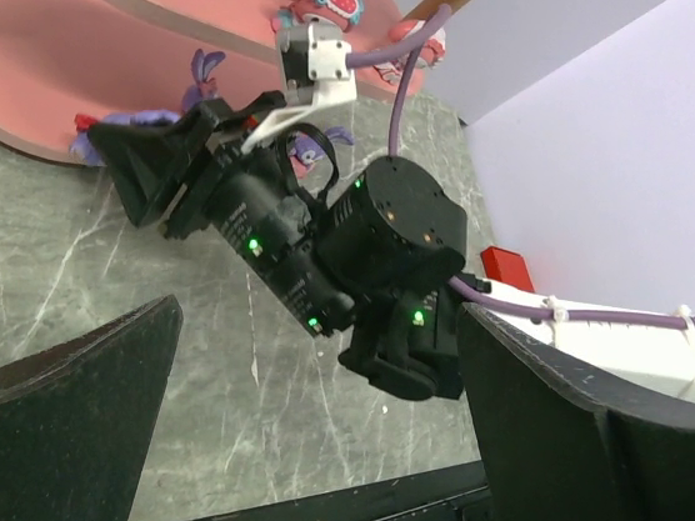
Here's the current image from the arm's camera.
(1) Please give distance of the spot at pixel 43,329 from the spot at pixel 416,170. Answer in meters.
Solution: 0.284 metres
(2) depth of the spot at pixel 416,170
Answer in meters.
Solution: 0.255 metres
(3) The spot at pixel 518,340 is how far from the camera? Answer in meters.
Solution: 0.111 metres
(4) Please report the distance between the lens and the spot at pixel 649,234. Answer in meters.
Solution: 0.826 metres
(5) what is distance of the spot at pixel 666,5 to the camera
Answer in meters.
Solution: 0.861 metres
